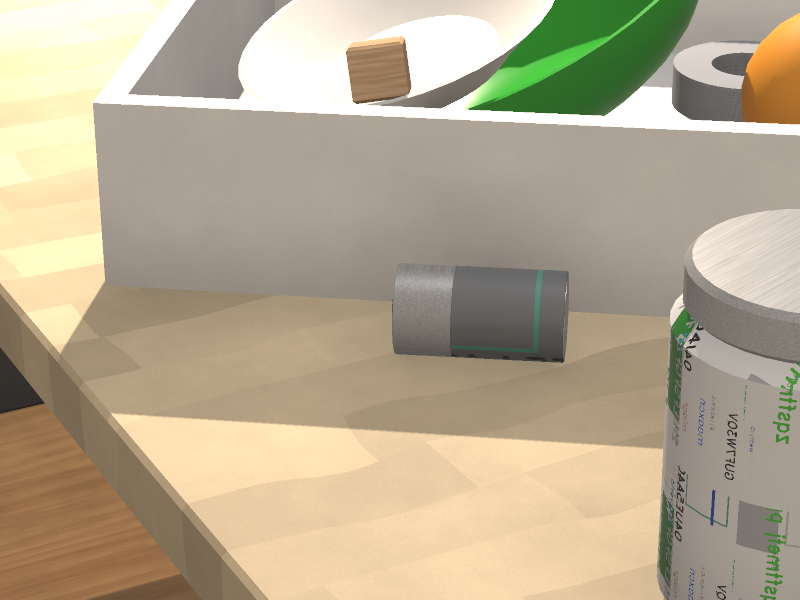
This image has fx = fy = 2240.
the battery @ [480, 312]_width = 32 millimeters
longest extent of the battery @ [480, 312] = 62 millimeters
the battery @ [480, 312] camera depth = 787 millimeters
